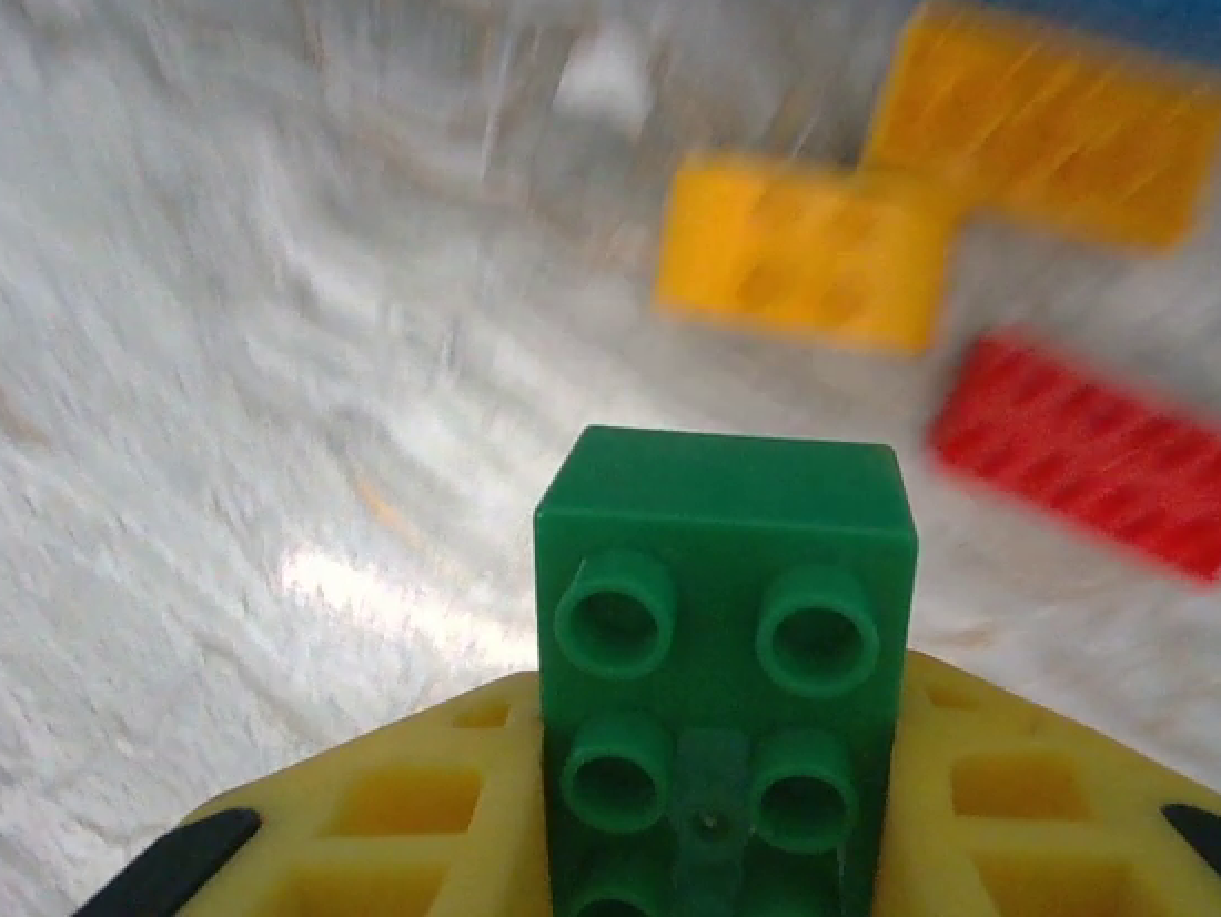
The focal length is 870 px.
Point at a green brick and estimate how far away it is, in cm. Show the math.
Position in the image: (727, 573)
Edge pixels: (542, 671), (900, 671)
Size in the image = 900 - 542 = 358 px
Real size: about 3.0 cm
Depth = focal length * real size / size in the image = 870 * 3.0 / 358 = 7.3 cm
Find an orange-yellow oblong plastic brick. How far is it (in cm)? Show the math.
Position in the image: (1086, 138)
Edge pixels: (891, 78), (1210, 176)
Size in the image = sqrt((1210 - 891)^2 + (176 - 78)^2) = 334 px
Real size: about 6.4 cm
Depth = focal length * real size / size in the image = 870 * 6.4 / 334 = 16.7 cm
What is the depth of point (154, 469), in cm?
21.0
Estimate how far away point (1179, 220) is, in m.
0.167
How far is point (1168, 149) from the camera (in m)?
0.166
